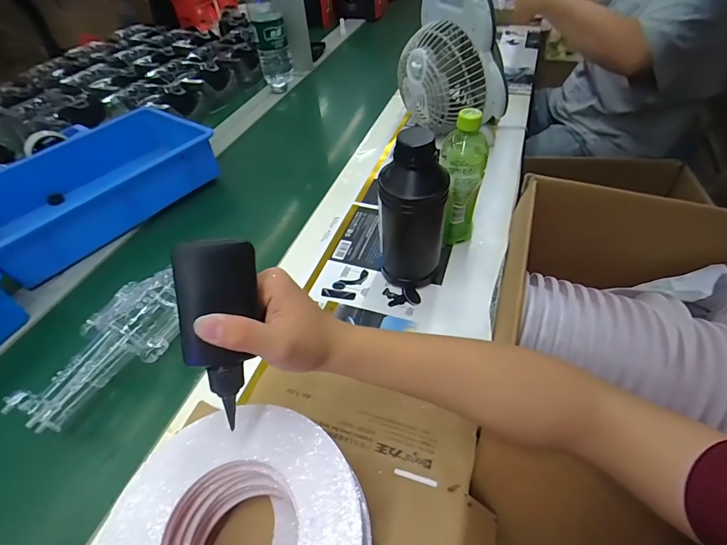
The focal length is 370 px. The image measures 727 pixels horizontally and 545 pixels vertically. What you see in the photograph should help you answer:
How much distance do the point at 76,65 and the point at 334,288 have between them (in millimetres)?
1110

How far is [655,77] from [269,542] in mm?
989

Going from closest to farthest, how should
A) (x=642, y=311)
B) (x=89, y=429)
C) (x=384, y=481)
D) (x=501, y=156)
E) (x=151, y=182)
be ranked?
(x=384, y=481) → (x=89, y=429) → (x=642, y=311) → (x=151, y=182) → (x=501, y=156)

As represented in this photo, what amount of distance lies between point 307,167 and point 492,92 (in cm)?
67.2

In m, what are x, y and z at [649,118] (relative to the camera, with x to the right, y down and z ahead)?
(0.648, -0.347, 0.845)

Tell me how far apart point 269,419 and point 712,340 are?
21.35 inches

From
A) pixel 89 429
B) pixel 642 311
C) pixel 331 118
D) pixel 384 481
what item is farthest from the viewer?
pixel 331 118

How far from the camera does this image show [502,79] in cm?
66.6

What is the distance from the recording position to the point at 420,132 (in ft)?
1.369

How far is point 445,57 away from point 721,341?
1.962 ft

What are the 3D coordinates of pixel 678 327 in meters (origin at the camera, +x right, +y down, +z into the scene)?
(0.404, 0.071, 0.478)

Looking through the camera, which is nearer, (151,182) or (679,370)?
(679,370)

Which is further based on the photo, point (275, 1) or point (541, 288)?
point (275, 1)

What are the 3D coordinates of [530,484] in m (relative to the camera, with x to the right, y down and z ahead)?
(0.174, 0.221, 0.390)

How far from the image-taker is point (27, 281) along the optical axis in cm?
58.8

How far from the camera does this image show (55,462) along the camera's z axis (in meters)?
0.427

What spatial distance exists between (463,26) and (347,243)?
0.433 m

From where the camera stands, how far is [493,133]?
785 mm

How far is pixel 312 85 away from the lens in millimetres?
1126

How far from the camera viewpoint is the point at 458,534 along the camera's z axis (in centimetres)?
35.7

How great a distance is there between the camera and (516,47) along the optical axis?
3.741ft

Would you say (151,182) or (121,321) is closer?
(121,321)

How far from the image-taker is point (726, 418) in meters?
0.426
